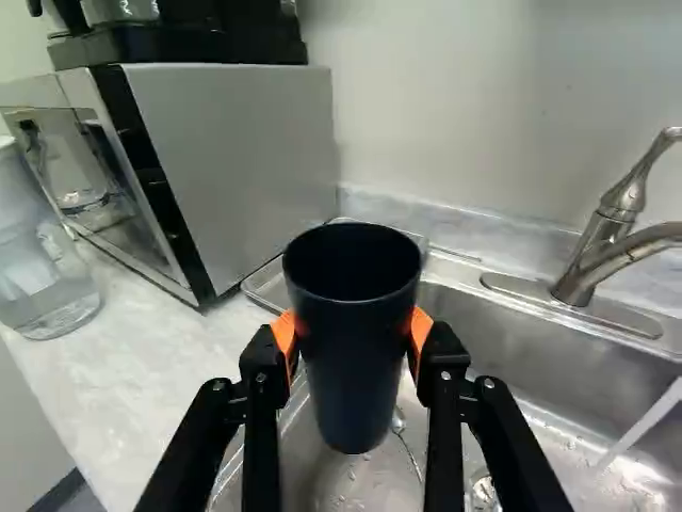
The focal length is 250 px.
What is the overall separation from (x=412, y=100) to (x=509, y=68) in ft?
0.520

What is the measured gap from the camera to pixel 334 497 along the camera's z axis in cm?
37.3

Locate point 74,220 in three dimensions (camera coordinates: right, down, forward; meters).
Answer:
(-0.706, -0.118, 0.624)

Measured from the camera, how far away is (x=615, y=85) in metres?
0.338

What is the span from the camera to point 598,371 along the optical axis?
384 mm

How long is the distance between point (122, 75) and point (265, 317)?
0.319m

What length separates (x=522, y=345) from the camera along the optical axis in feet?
1.418

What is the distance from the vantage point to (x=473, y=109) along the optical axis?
0.435 metres

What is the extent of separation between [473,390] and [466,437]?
43.3 cm

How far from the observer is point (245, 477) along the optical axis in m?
0.083

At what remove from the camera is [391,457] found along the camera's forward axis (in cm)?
42.1

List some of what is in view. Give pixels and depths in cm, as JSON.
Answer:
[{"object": "dark blue cup", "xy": [356, 353], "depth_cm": 12.3}, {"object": "faucet", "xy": [606, 257], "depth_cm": 32.1}, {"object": "metal tray", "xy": [266, 283], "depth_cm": 46.3}]

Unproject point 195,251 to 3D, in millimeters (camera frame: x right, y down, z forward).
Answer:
(-209, -20, 339)

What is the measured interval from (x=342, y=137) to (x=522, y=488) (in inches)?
24.73

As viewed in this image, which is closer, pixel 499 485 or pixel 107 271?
pixel 499 485

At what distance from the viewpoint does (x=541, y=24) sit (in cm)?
34.3

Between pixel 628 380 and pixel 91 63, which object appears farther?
pixel 628 380

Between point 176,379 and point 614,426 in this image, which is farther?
point 614,426
